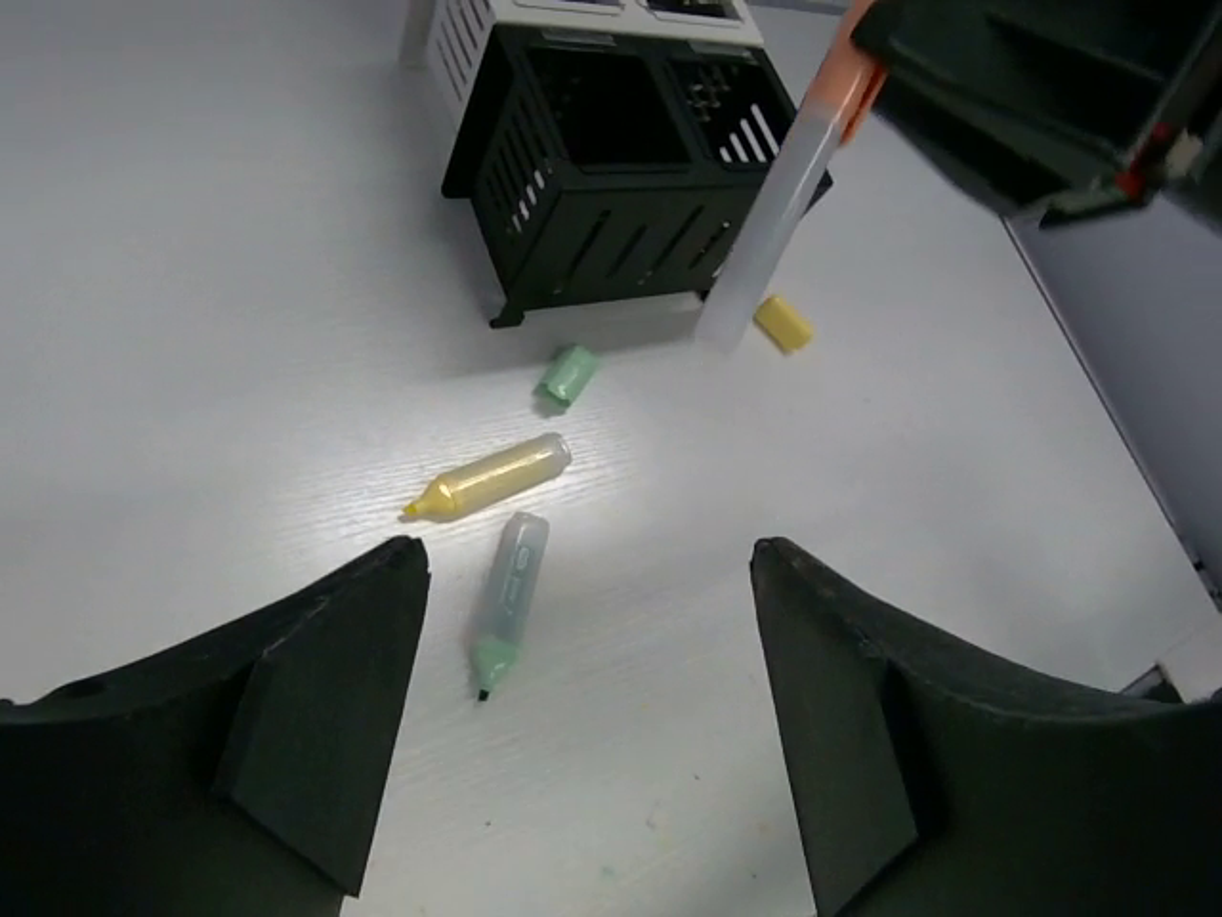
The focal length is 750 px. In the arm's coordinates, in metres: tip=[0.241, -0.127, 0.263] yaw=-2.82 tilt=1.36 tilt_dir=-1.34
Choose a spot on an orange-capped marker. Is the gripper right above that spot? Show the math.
Orange-capped marker: at (783, 201)
Going straight down, the gripper lands at: (399, 716)
Error right in the picture: about 0.064 m
Error up in the picture: about 0.122 m
Picture right, in the arm's axes = (cos(yaw), sin(yaw)) = (cos(-2.82), sin(-2.82)) = (-0.949, -0.316)
Picture up, in the arm's axes = (-sin(yaw), cos(yaw)) = (0.316, -0.949)
Move = error right * picture right + error up * picture up = 0.064 * (-0.949, -0.316) + 0.122 * (0.316, -0.949) = (-0.022, -0.136) m
Target = tip + move = (0.241, -0.127) + (-0.022, -0.136) = (0.219, -0.263) m
Length of the move = sqrt((-0.022)^2 + (-0.136)^2) = 0.138 m
Lined up (within 0.02 m)? 0.138 >= 0.02, so no
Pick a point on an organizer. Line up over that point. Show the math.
Organizer: at (611, 239)
Going straight down, the gripper lands at: (399, 716)
Error right in the picture: about 0.072 m
Error up in the picture: about 0.244 m
Picture right, in the arm's axes = (cos(yaw), sin(yaw)) = (cos(-2.82), sin(-2.82)) = (-0.949, -0.316)
Picture up, in the arm's axes = (-sin(yaw), cos(yaw)) = (0.316, -0.949)
Move = error right * picture right + error up * picture up = 0.072 * (-0.949, -0.316) + 0.244 * (0.316, -0.949) = (0.009, -0.254) m
Target = tip + move = (0.241, -0.127) + (0.009, -0.254) = (0.250, -0.381) m
Length of the move = sqrt(0.009^2 + (-0.254)^2) = 0.254 m
Lined up to begin with (within 0.02 m)? 0.254 >= 0.02, so no
